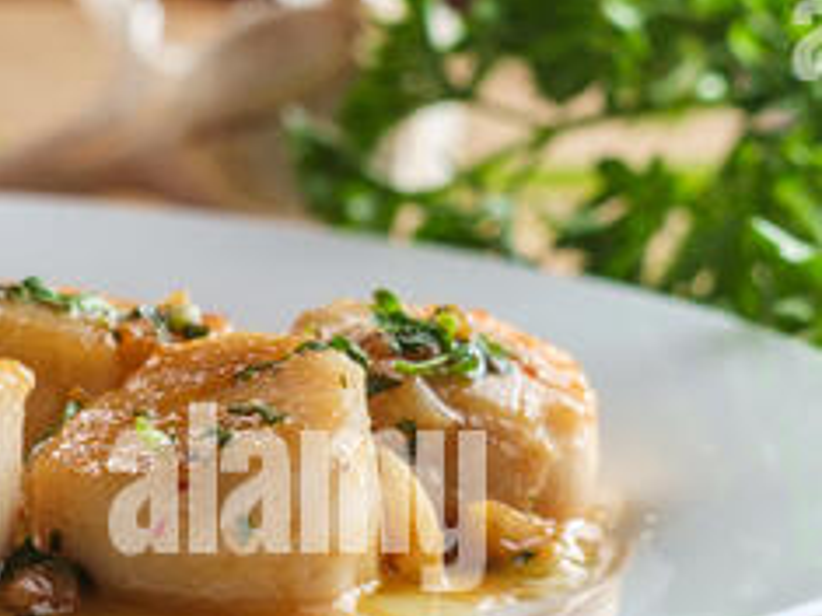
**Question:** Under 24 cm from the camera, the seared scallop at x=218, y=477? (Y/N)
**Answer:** N

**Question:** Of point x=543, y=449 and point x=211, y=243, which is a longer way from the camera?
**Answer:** point x=211, y=243

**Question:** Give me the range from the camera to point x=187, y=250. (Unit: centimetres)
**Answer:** 54.8 cm

